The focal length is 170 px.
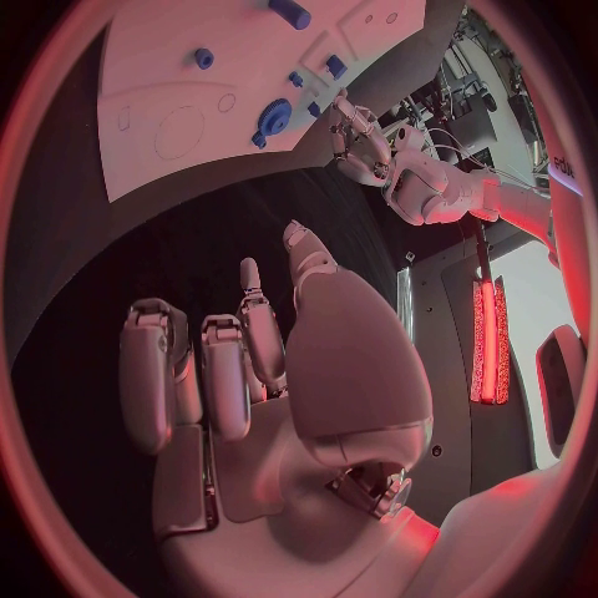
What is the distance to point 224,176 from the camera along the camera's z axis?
0.922 feet

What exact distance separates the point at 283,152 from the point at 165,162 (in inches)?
11.86

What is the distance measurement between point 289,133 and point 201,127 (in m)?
0.215

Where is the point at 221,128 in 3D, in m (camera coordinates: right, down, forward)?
(-0.098, -0.181, 0.167)

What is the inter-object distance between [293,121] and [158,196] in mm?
263

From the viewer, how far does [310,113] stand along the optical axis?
24.2cm

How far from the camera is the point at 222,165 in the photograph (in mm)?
244

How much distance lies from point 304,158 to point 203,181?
1.232ft

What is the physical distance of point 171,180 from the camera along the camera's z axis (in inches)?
6.95

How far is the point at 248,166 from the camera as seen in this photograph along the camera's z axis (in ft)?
1.023

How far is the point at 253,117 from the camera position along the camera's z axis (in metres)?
0.188

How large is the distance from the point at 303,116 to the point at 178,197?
0.266 m

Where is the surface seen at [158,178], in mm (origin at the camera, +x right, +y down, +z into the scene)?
(-177, -125, 154)

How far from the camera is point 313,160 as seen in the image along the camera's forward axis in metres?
0.552

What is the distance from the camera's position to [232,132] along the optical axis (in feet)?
0.617

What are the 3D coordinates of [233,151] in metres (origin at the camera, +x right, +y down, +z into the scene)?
(-0.102, -0.197, 0.228)

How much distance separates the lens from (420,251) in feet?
7.144
